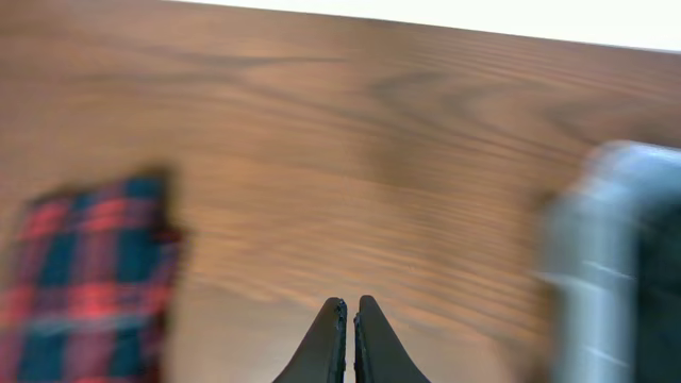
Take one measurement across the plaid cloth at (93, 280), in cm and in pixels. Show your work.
Physical span ~ 13.9 cm
Edges: (14, 280), (170, 280)
Span in the image = 170 - 14 = 156 px
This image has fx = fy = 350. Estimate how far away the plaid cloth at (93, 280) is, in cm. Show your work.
Depth = focal length * physical span / span in the image = 350 * 13.9 / 156 = 31.2 cm
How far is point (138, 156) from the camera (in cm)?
40.5
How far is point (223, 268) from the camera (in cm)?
36.4
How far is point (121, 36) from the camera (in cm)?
45.3
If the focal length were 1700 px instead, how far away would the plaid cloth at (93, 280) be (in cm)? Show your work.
Depth = focal length * physical span / span in the image = 1700 * 13.9 / 156 = 151.5 cm
